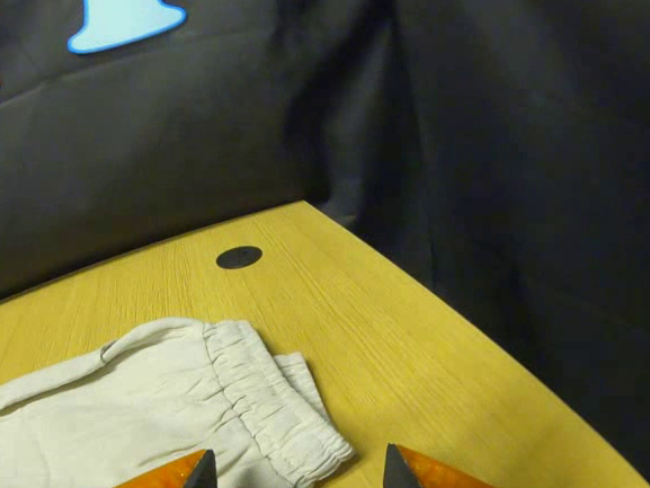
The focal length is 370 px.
Q1. At what distance from the camera does point (277,485) appear, in centimetres?
A1. 13.2 centimeters

Q2. Point (236,83) — depth, in centimetres?
A2. 47.3 centimeters

Q3. Please tell me the depth of point (335,189) as seen from the camera. [centimetres]
A3. 62.2 centimeters

